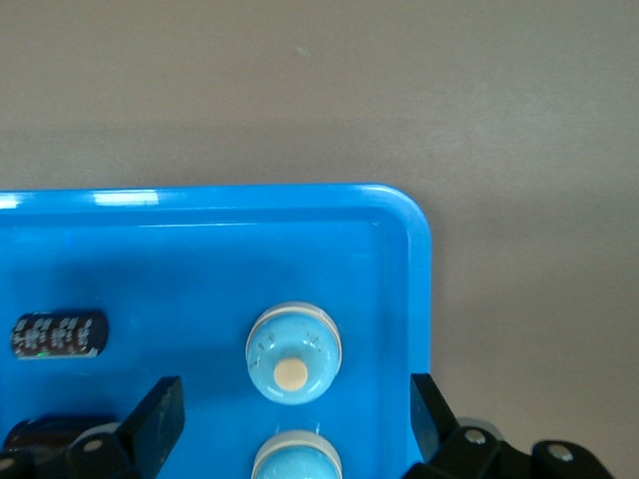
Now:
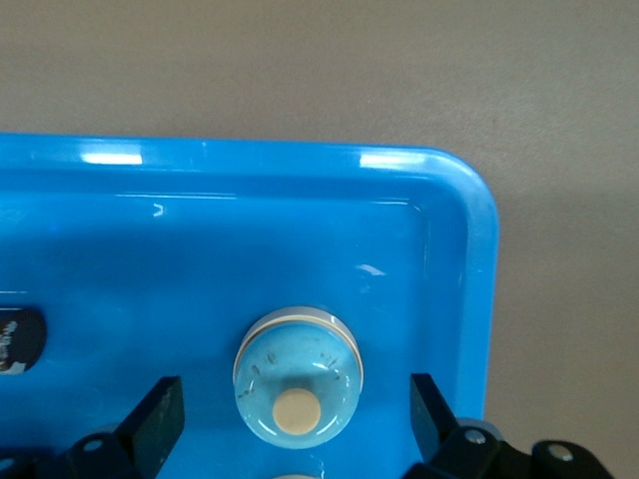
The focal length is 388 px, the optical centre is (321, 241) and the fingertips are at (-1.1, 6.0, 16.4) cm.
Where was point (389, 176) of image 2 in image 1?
[350, 204]
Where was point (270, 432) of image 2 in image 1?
[273, 392]
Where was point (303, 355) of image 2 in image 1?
[294, 335]
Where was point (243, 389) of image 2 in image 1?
[253, 361]
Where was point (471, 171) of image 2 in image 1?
[408, 198]
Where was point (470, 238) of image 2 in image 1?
[410, 245]
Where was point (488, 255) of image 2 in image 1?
[424, 257]
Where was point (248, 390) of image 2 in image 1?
[256, 361]
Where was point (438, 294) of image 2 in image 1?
[393, 287]
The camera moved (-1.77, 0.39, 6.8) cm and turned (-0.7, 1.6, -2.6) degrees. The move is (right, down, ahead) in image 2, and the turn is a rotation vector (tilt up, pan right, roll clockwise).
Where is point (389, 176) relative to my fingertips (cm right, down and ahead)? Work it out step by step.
Match in image 1: (350, 204)
Lens distortion: small
With the camera's turn undone = (350, 204) rotated by (0.7, -1.6, 2.6) degrees = (341, 200)
Shift in x = 341 - 389 = -48 px
Pixels from centre = 341 - 321 = 20 px
Depth = (focal length * move right - pixels from centre * move ahead) / shift = (388 * (-1.77) - 20 * 6.8) / (-48) = (-686.76 - 136) / (-48) = -822.76 / (-48) = 17.1 cm
Right of the camera = (x - centre x) * depth / focal length = (389 - 321) * 17.1 / 388 = 3.0 cm
Down from the camera = (y - centre y) * depth / focal length = (176 - 241) * 17.1 / 388 = -2.9 cm
Offset = (right, down, depth) - fingertips = (3.0, -2.9, 17.1) - (-1.1, 6.0, 16.4) = (4.1, -8.9, 0.7) cm
Between the fingers? no
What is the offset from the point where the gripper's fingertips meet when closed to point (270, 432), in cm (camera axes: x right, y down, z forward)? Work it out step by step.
Match in image 1: (273, 392)
Lens distortion: small
With the camera's turn undone = (273, 392) rotated by (0.7, -1.6, 2.6) degrees = (256, 385)
Shift in y = 385 - 432 = -47 px
Pixels from centre = 385 - 241 = 144 px
Depth = (focal length * move down - pixels from centre * move ahead) / shift = (388 * 0.39 - 144 * 6.8) / (-47) = (151.32 - 979.2) / (-47) = -827.88 / (-47) = 17.6 cm
Right of the camera: about -2.4 cm
Down from the camera: about 8.8 cm
Offset = (right, down, depth) - fingertips = (-2.4, 8.8, 17.6) - (-1.1, 6.0, 16.4) = (-1.3, 2.8, 1.2) cm
Between the fingers? no
